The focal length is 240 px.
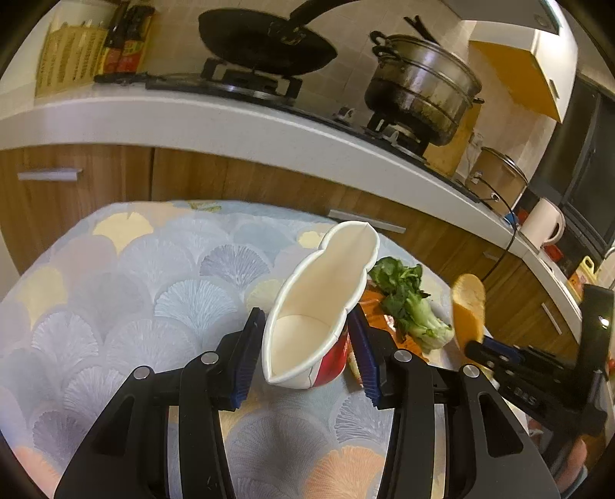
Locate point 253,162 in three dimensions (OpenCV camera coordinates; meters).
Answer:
(-0.059, -0.101, 0.241)

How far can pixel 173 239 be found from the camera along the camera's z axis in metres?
0.17

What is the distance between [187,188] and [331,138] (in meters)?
0.17

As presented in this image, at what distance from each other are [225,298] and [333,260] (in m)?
0.09

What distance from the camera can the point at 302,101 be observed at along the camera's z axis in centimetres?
68.3

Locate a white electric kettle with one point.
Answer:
(544, 227)

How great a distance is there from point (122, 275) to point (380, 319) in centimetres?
20.1

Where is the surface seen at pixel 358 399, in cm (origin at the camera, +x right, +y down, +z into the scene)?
(3.5, 10.0, 13.8)

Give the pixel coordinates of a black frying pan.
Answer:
[265, 46]

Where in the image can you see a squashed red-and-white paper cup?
[319, 307]

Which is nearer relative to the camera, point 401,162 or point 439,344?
point 439,344

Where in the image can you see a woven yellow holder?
(65,61)

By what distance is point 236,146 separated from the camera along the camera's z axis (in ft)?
0.71

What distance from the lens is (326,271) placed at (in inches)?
4.36

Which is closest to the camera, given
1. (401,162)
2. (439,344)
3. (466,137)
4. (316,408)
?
(316,408)

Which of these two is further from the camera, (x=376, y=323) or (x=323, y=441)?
(x=376, y=323)

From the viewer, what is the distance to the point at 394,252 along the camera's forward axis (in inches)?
11.74

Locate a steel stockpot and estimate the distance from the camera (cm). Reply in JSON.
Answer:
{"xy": [419, 88], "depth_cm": 40.5}

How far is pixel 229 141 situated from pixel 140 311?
0.18m

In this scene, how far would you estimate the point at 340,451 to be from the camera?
106 millimetres

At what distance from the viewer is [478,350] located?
0.17 metres

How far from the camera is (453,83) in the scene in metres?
0.38

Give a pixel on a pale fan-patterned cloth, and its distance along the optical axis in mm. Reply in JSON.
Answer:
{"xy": [135, 288], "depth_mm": 129}
